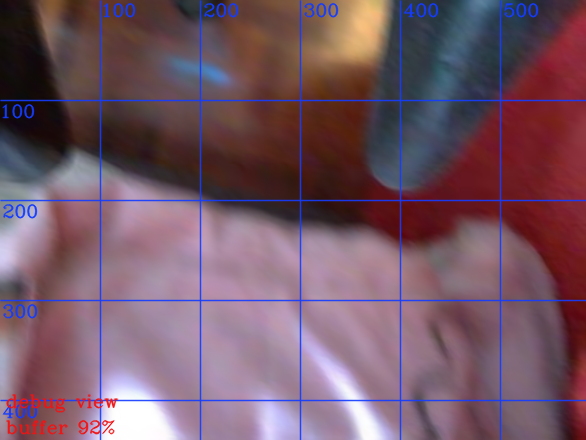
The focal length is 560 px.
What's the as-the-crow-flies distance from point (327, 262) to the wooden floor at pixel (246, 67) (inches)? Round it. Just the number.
16
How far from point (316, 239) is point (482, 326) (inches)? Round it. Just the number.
4
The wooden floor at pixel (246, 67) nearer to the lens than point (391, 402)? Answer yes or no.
no
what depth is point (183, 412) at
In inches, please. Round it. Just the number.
10
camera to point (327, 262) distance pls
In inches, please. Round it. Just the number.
13
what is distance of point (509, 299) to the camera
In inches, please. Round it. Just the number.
14
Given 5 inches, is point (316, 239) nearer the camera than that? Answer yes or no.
no
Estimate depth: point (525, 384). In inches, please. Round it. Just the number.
13
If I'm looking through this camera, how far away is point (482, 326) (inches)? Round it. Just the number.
13
